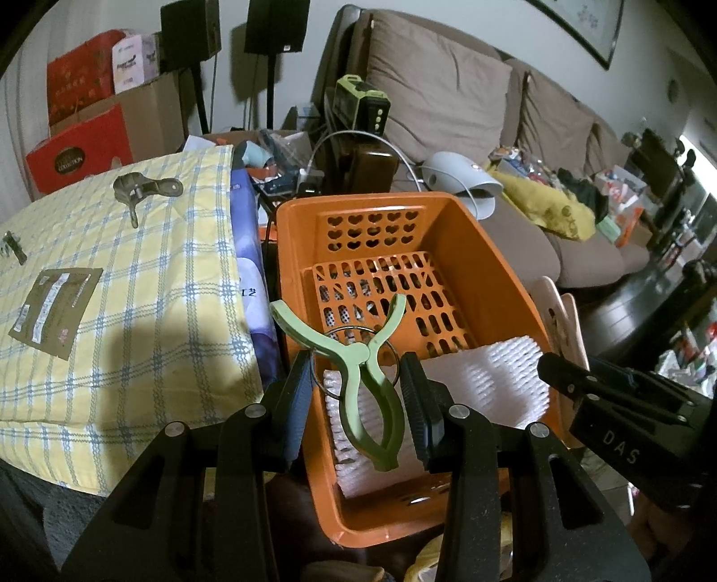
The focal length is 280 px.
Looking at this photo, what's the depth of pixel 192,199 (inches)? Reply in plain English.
The distance between the lens and pixel 192,199 is 8.8 inches.
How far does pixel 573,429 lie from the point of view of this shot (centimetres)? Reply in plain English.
The range from the camera to pixel 573,429 is 7.6 centimetres.
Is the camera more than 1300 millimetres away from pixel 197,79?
No
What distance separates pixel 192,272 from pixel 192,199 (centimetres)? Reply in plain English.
Between pixel 192,272 and pixel 192,199, the distance is 10.0 centimetres.
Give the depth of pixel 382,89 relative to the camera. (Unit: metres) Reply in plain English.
The depth of pixel 382,89 is 0.613 metres.
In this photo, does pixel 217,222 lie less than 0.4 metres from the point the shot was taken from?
Yes
